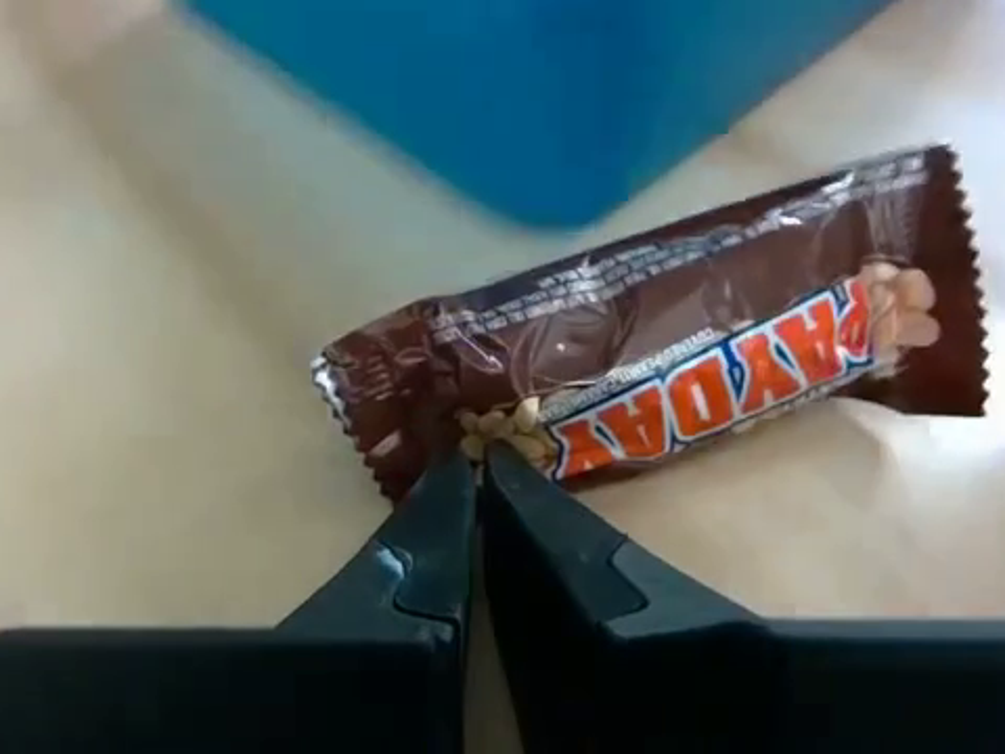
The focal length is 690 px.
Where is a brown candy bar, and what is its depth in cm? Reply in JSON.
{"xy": [792, 300], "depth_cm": 9.9}
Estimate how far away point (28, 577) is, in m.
0.105
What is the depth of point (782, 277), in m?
0.099
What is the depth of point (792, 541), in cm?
10.1
